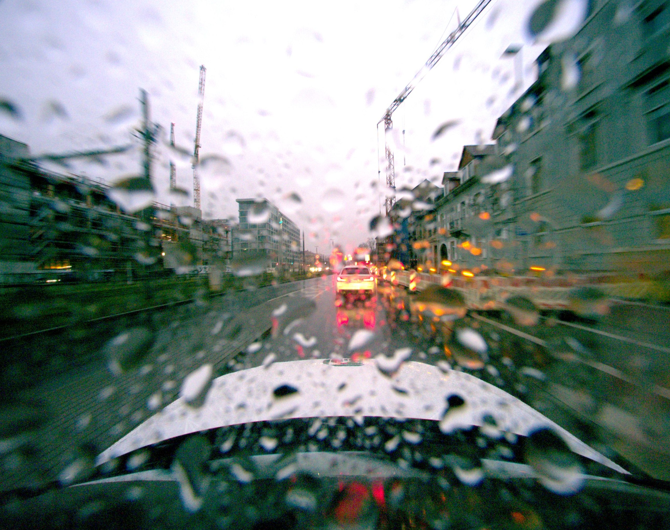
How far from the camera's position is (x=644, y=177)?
932 centimetres

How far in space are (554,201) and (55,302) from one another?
26.5 metres

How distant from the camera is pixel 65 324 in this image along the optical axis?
6.31 metres

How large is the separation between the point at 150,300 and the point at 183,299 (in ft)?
6.11

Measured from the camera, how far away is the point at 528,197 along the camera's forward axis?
15.4 meters

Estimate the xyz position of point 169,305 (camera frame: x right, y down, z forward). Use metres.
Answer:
(-6.29, 1.52, 9.25)

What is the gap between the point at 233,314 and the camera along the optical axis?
7097mm

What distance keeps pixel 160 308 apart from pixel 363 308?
7465 millimetres

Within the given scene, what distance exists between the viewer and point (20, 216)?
34.2 m

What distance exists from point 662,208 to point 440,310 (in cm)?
884

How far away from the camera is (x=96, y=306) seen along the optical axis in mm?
10082

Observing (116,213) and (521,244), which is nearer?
(521,244)

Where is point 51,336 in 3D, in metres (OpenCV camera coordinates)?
(-6.57, 1.63, 5.71)

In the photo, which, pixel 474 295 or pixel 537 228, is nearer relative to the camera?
pixel 474 295

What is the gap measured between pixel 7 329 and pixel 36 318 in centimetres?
138

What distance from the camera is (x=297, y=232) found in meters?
33.5

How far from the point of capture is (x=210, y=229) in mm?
16727

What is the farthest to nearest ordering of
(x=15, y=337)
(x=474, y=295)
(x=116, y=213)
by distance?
(x=116, y=213) → (x=474, y=295) → (x=15, y=337)

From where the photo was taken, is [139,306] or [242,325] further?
[139,306]

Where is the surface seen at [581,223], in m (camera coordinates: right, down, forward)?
(11.56, -1.87, 11.99)

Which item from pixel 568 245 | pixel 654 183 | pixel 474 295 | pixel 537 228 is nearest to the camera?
pixel 474 295

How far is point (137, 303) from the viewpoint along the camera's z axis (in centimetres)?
1001

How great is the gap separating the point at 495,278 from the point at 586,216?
865 cm
